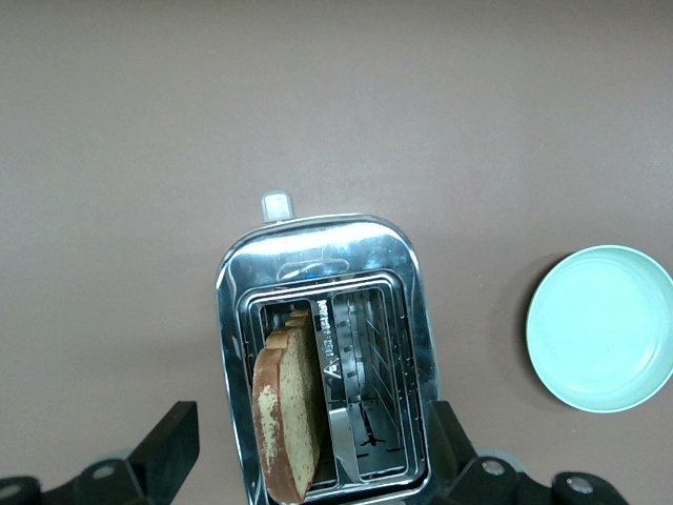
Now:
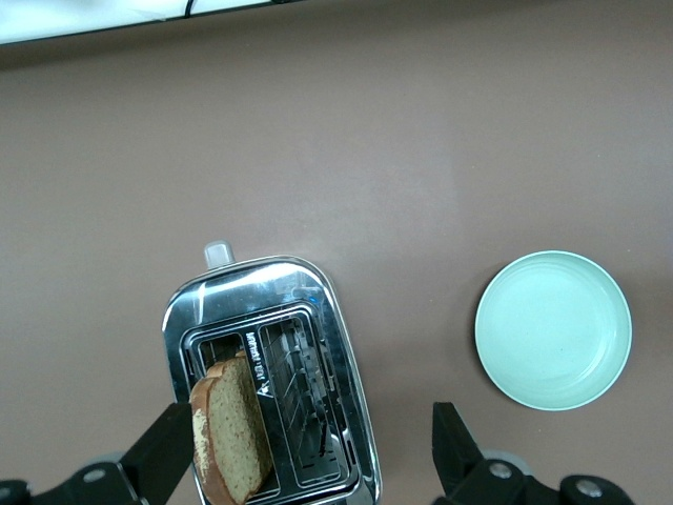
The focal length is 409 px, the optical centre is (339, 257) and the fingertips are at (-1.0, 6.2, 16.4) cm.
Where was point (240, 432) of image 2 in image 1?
[300, 414]
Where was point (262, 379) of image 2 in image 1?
[331, 355]
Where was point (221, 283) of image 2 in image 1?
[293, 238]
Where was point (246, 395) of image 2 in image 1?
[303, 371]
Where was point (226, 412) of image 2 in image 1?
[291, 391]
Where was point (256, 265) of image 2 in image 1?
[337, 222]
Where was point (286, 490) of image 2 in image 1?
[345, 483]
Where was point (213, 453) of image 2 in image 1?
[283, 439]
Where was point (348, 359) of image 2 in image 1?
[430, 341]
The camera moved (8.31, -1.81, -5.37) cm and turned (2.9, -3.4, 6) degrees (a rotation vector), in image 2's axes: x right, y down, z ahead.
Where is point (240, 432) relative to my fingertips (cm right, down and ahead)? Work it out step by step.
Same point in image 1: (300, 414)
Lens distortion: small
With the camera's turn undone = (300, 414) rotated by (-2.9, 3.4, -6) degrees = (342, 440)
Parallax in x = 342 − 240 = 102 px
Pixels from centre = 342 − 339 = 3 px
Depth = (focal length × move right − pixels from centre × move ahead) ÷ parallax = (409 × 8.31 − 3 × (-5.37)) ÷ 102 = (3398.79 − (-16.11)) ÷ 102 = 3414.9 ÷ 102 = 33.5 cm
Right of the camera ≈ -8.2 cm
Down from the camera ≈ 14.5 cm
Offset = (right, down, depth) − fingertips = (-8.2, 14.5, 33.5) − (-1.0, 6.2, 16.4) = (-7.2, 8.3, 17.1) cm
Is that point where the fingertips would close? no
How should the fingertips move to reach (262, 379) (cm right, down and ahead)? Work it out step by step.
Same point in image 1: (331, 355)
Lens distortion: small
With the camera's turn undone = (331, 355) rotated by (-2.9, 3.4, -6) degrees = (367, 376)
Parallax in x = 367 − 262 = 105 px
Pixels from centre = 367 − 339 = 28 px
Depth = (focal length × move right − pixels from centre × move ahead) ÷ parallax = (409 × 8.31 − 28 × (-5.37)) ÷ 105 = (3398.79 − (-150.36)) ÷ 105 = 3549.15 ÷ 105 = 33.8 cm
Right of the camera = (x − centre x) × depth ÷ focal length = (262 − 339) × 33.8 ÷ 409 = -6.4 cm
Down from the camera = (y − centre y) × depth ÷ focal length = (379 − 257) × 33.8 ÷ 409 = 10.1 cm
Offset = (right, down, depth) − fingertips = (-6.4, 10.1, 33.8) − (-1.0, 6.2, 16.4) = (-5.4, 3.9, 17.4) cm
Is that point where the fingertips would close? no
